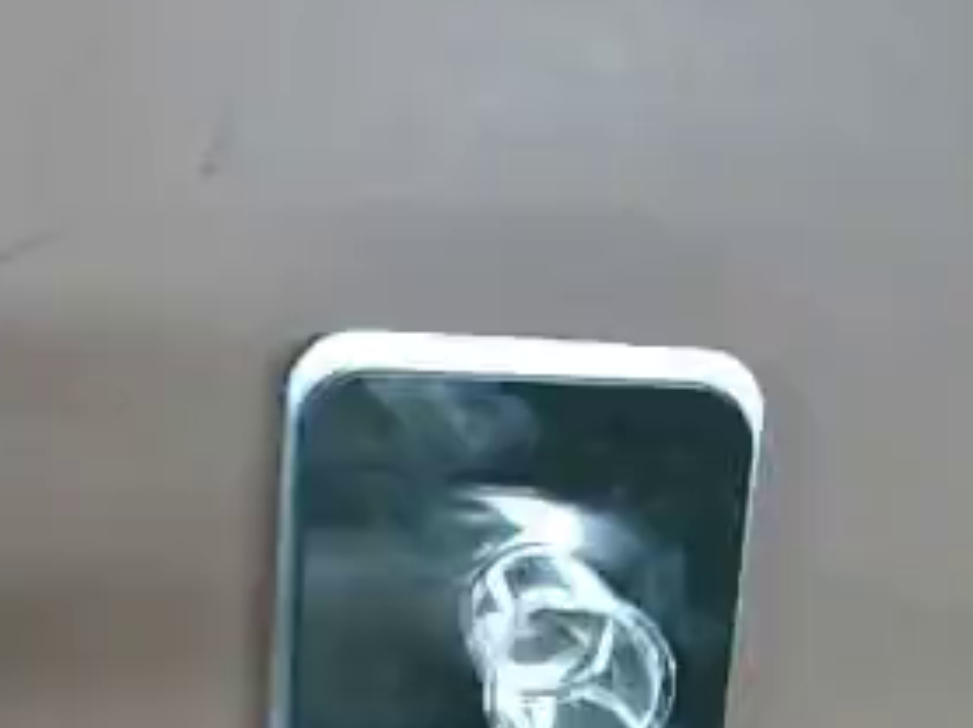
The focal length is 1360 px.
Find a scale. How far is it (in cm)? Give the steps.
Position in the image: (516, 516)
Opposite edges: (273, 635), (731, 659)
Span in pixels = √((731 - 273)² + (659 - 635)²) = 459 px
True span ≈ 14.1 cm
Depth = focal length · true span / span in pixels = 1360 · 14.1 / 459 = 41.8 cm
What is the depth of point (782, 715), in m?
0.452
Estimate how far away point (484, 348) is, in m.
0.402
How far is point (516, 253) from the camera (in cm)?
42.0
